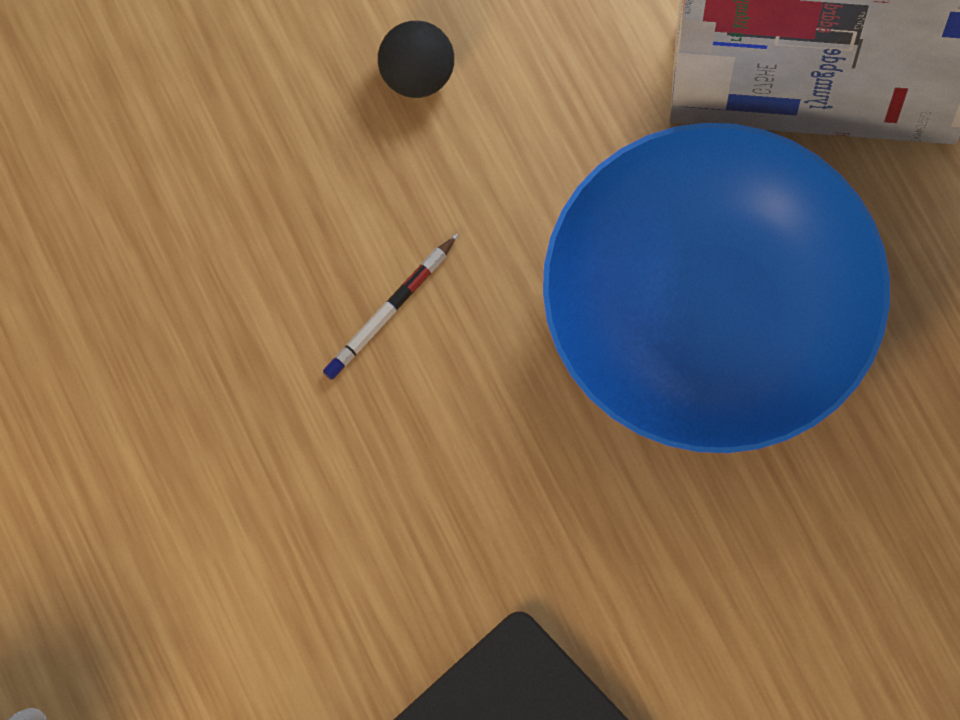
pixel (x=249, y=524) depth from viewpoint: 5.1 feet
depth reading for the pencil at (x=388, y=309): 5.2 feet
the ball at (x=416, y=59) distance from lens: 5.2 feet
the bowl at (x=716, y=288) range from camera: 5.2 feet
